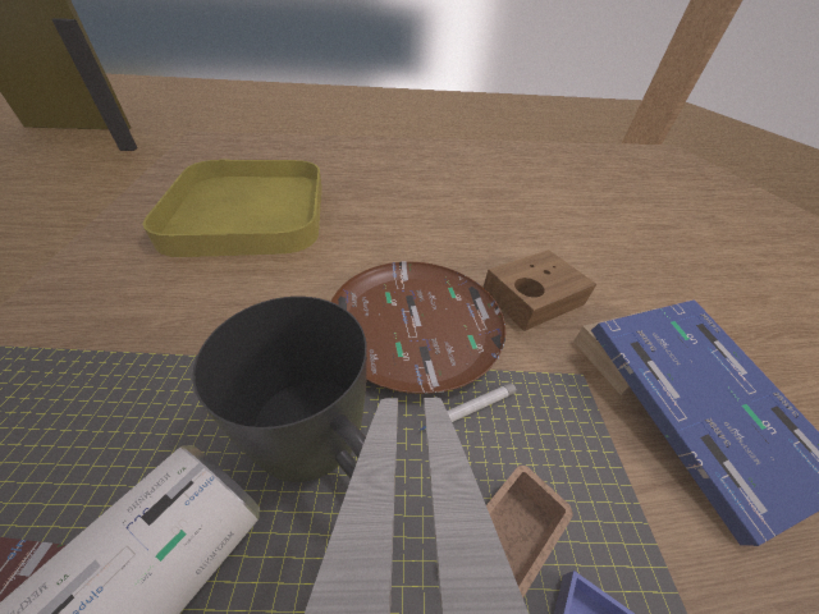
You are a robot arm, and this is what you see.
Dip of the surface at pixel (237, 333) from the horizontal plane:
88 degrees
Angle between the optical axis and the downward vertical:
46 degrees
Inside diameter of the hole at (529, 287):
3 cm
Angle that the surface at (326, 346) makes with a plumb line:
4 degrees
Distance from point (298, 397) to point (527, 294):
28 cm
